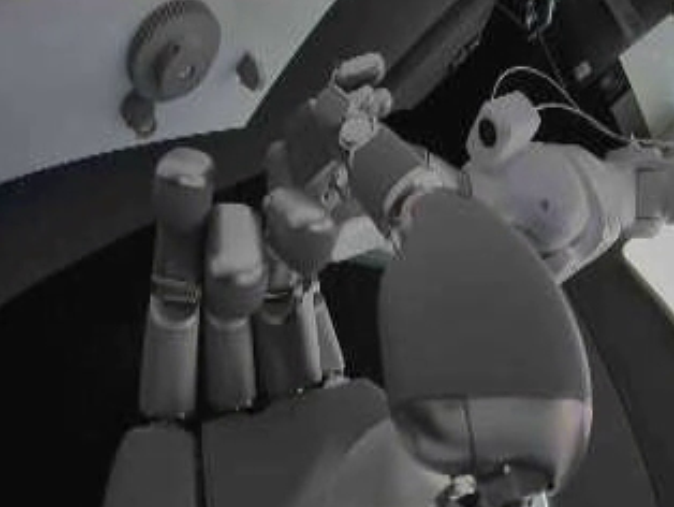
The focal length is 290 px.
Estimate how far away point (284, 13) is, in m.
0.215
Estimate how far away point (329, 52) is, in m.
0.360
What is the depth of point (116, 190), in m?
0.217
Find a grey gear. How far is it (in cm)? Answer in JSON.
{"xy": [170, 48], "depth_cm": 13.4}
